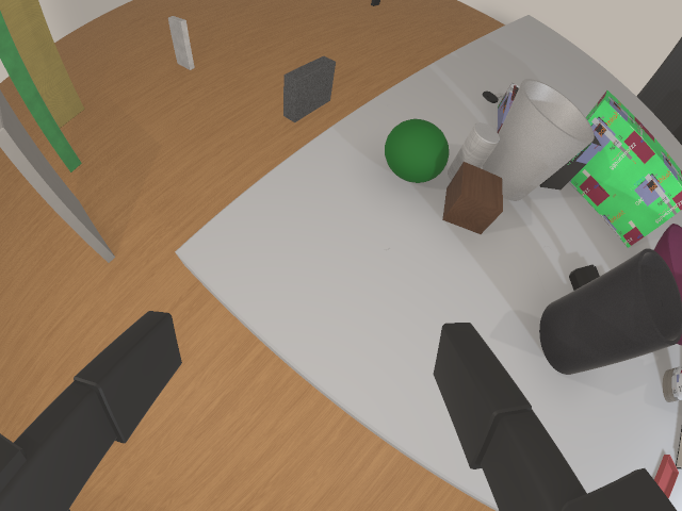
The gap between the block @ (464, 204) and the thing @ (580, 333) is 92 millimeters.
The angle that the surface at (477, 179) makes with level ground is 0°.
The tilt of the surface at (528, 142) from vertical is 7°.
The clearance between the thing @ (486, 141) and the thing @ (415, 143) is 14 millimeters.
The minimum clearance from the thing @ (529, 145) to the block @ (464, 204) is 21 millimeters.
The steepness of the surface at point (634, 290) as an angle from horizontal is 89°.
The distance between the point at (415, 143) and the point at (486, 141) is 63 millimeters.
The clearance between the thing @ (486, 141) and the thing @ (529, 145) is 12 millimeters.
